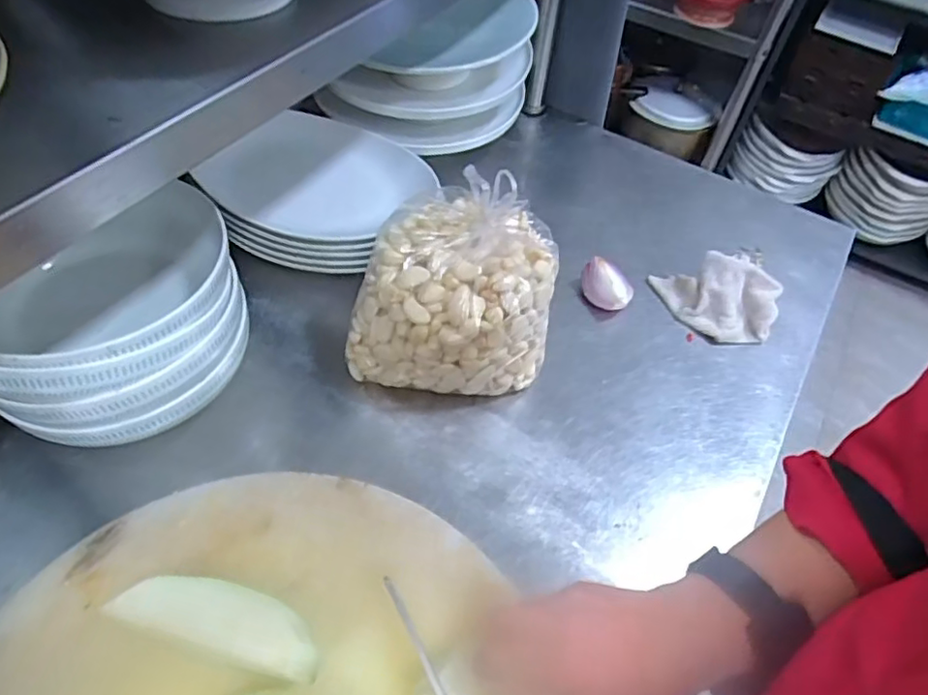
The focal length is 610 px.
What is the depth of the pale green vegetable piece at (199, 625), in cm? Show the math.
Edges: (105, 604), (316, 674)
Physical size ≈ 14.8 cm
Apparent size = √((316 − 105)² + (674 − 604)²) = 222 px
Depth = focal length × physical size / apparent size = 610 × 14.8 / 222 = 40.7 cm
